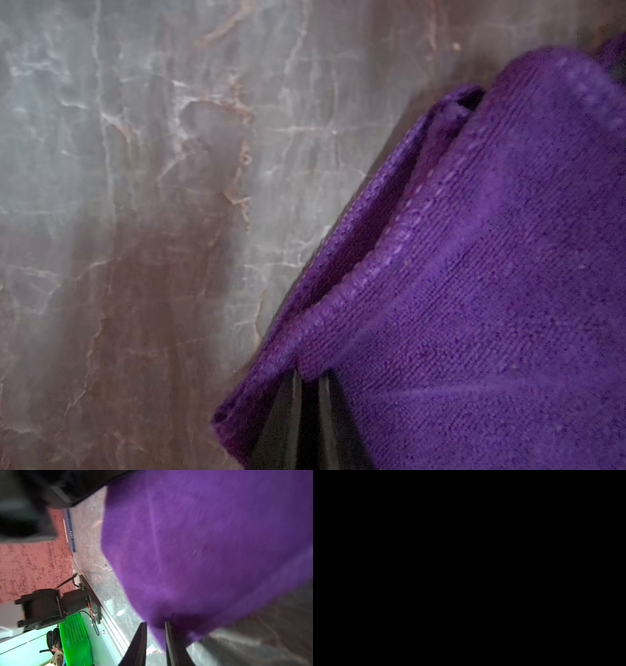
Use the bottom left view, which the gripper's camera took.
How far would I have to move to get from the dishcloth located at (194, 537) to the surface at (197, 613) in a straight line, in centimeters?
5.4 cm

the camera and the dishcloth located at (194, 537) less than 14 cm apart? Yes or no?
yes

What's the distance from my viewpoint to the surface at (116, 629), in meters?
0.237 m

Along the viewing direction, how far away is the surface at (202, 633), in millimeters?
86 mm

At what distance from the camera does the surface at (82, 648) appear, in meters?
0.529 m

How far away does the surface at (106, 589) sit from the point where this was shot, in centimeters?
24.2 cm

